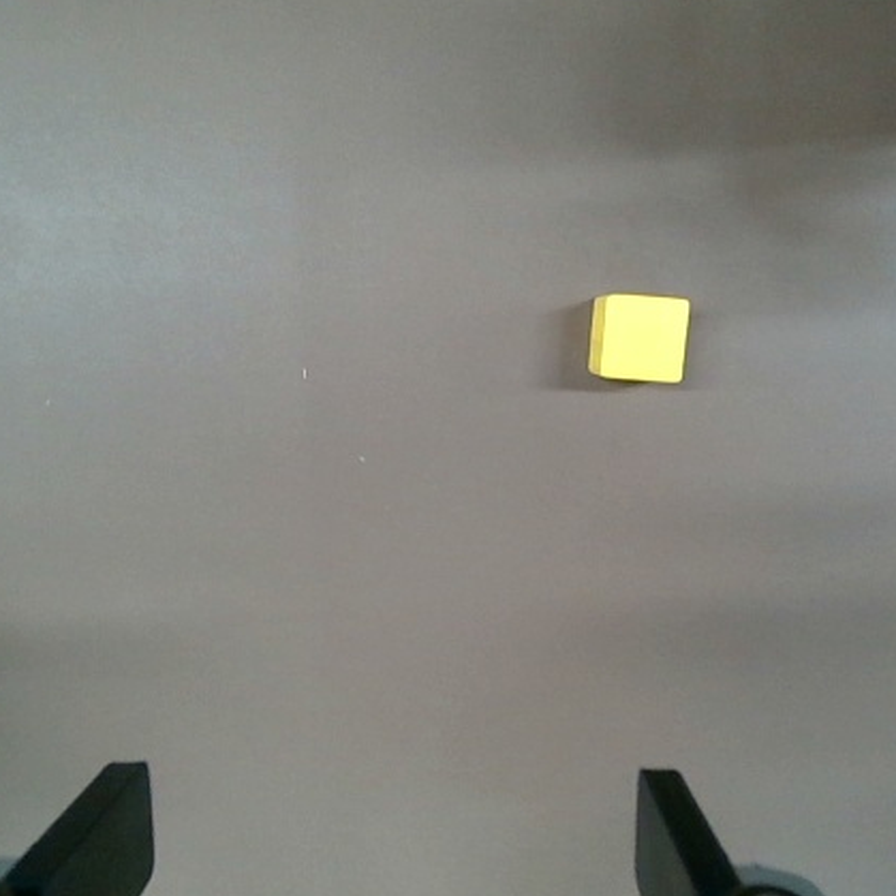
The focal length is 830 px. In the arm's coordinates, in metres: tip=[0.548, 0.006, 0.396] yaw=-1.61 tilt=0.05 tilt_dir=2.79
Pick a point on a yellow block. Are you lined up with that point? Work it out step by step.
Yellow block: pixel (638, 336)
Where the gripper would land: (443, 481)
Error right in the image ≈ 0.118 m
Error up in the image ≈ 0.095 m
Image right, in the arm's axes = (cos(yaw), sin(yaw)) = (cos(-1.61), sin(-1.61)) = (-0.039, -0.999)
Image up, in the arm's axes = (-sin(yaw), cos(yaw)) = (0.999, -0.039)
Move = error right × image right + error up × image up = 0.118 × (-0.039, -0.999) + 0.095 × (0.999, -0.039) = (0.090, -0.122) m
New position = tip + move = (0.548, 0.006) + (0.090, -0.122) = (0.638, -0.116) m
Distance to move = √(0.090² + (-0.122)²) = 0.152 m
Lined up (within 0.02 m)? 0.152 ≥ 0.02, so no
